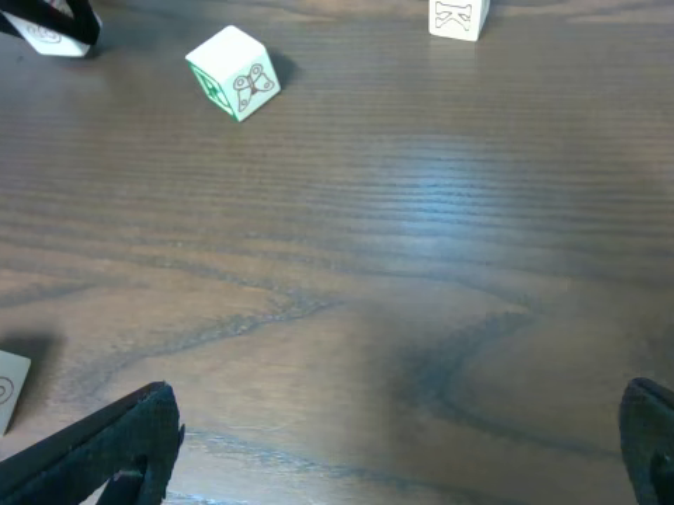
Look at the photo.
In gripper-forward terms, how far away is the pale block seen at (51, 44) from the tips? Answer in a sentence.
For the fingertips to be even with the pale block seen at (51, 44), the arm must advance 21.2 cm.

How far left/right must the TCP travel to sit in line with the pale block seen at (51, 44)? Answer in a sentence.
The lateral offset of the pale block seen at (51, 44) from the gripper fingertips is 19.8 cm left.

